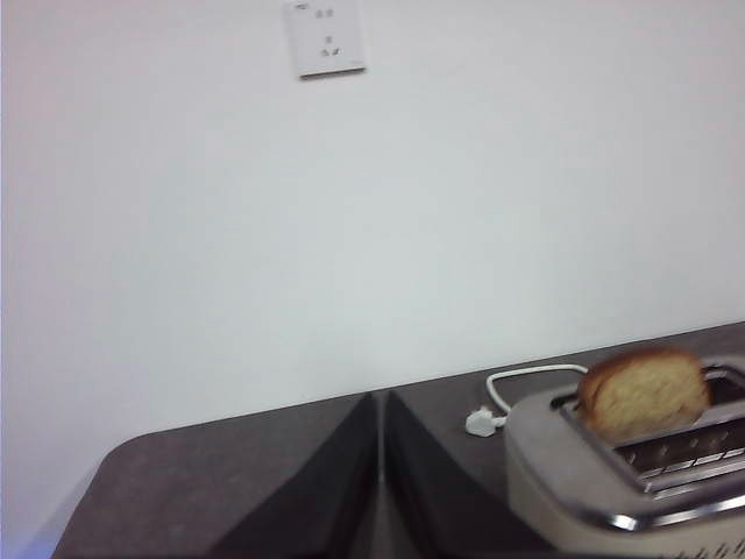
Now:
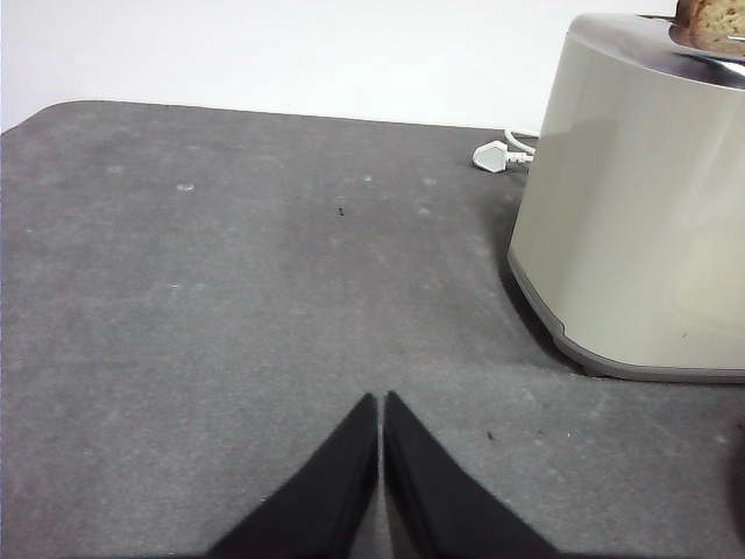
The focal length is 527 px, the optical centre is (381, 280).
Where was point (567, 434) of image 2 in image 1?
out of view
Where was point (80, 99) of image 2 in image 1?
[129, 437]
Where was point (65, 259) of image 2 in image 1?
out of view
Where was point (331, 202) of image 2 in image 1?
hidden
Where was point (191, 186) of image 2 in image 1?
hidden
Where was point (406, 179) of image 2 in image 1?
hidden
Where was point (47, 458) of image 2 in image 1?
out of view
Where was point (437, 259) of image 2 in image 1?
out of view
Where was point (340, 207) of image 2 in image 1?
hidden
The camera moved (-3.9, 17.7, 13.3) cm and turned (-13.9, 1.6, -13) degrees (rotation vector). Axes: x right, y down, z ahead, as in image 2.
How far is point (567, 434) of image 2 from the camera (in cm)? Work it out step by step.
In image 1: out of view, so can't triangulate
Depth by eye ≈ 28.1 cm
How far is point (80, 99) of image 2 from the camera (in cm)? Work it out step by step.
In image 1: (129, 437)
Lens distortion: small
Without the rotation = (129, 437) rotated by (13.9, -1.6, 13) degrees = (104, 246)
Disparity in y = 246 − 99 = 147 px
Pixels from centre = 246 − 280 = -34 px
Depth = (focal length × move down − pixels from centre × move ahead) / disparity = (527 × 17.7 − (-34) × 13.3) / 147 = (9327.9 − (-452.2)) / 147 = 9780.1 / 147 = 66.5 cm
